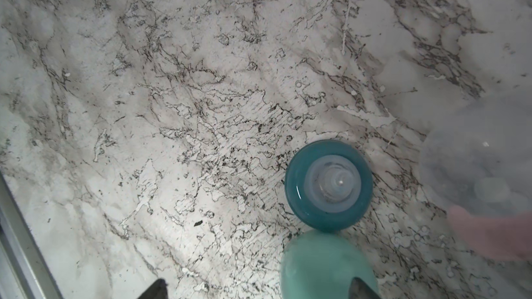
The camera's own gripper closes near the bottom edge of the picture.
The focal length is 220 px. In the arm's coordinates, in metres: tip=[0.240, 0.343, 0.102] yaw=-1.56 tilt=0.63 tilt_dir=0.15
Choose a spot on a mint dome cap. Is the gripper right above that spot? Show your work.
Mint dome cap: pixel (323, 287)
Spot straight below the gripper: (270, 253)
Offset right in the picture ≈ 0.035 m
Offset up in the picture ≈ -0.009 m
Picture right, in the arm's axes = (cos(yaw), sin(yaw)) = (cos(-1.56), sin(-1.56)) = (0.011, -1.000)
Picture up, in the arm's axes = (-sin(yaw), cos(yaw)) = (1.000, 0.011)
Move = offset right × picture right + offset up × picture up = 0.035 × (0.011, -1.000) + (-0.009) × (1.000, 0.011) = (-0.009, -0.035) m
Goal = tip + move = (0.240, 0.343) + (-0.009, -0.035) = (0.231, 0.308) m
Distance to move = √((-0.009)² + (-0.035)²) = 0.036 m
Lined up (within 0.02 m)? 0.036 ≥ 0.02, so no
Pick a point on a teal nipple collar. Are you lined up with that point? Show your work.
Teal nipple collar: pixel (329, 186)
Spot straight below the gripper: (270, 253)
Offset right in the picture ≈ 0.044 m
Offset up in the picture ≈ 0.049 m
Picture right, in the arm's axes = (cos(yaw), sin(yaw)) = (cos(-1.56), sin(-1.56)) = (0.011, -1.000)
Picture up, in the arm's axes = (-sin(yaw), cos(yaw)) = (1.000, 0.011)
Move = offset right × picture right + offset up × picture up = 0.044 × (0.011, -1.000) + 0.049 × (1.000, 0.011) = (0.049, -0.043) m
Goal = tip + move = (0.240, 0.343) + (0.049, -0.043) = (0.289, 0.300) m
Distance to move = √(0.049² + (-0.043)²) = 0.065 m
Lined up (within 0.02 m)? 0.065 ≥ 0.02, so no
